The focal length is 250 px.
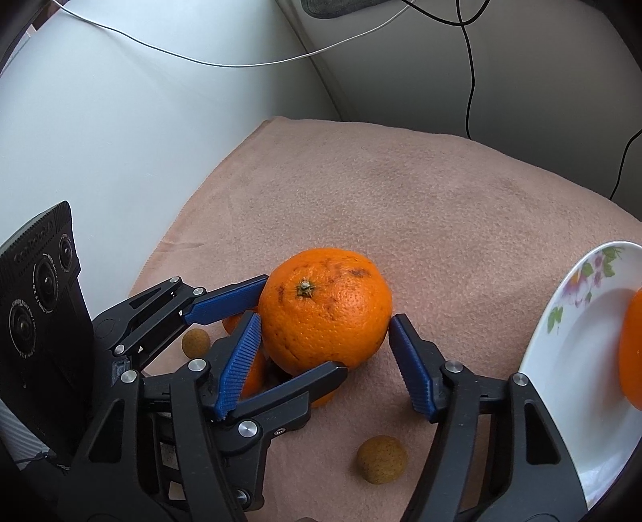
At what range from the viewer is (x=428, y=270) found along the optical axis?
0.144 m

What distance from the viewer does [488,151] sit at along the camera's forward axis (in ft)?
0.528

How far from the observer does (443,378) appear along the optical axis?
6.9 centimetres

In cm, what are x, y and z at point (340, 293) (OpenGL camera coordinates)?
(0.8, -1.7, -10.6)

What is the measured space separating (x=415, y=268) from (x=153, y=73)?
350 millimetres

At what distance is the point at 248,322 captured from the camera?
0.344ft

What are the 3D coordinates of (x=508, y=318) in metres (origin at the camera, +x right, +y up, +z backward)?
(0.106, -0.037, -0.108)

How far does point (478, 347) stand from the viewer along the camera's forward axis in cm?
11.0

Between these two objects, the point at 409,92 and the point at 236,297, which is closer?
the point at 236,297

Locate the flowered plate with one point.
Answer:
(562, 361)

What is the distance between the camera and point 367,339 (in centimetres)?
10.3

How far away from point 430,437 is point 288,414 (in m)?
0.086

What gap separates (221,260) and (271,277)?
122 mm

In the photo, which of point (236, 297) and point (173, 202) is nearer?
point (236, 297)

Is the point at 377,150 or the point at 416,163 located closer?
the point at 416,163

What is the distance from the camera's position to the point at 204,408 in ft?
0.197

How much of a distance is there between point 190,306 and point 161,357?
141 mm

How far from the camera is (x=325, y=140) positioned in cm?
24.9
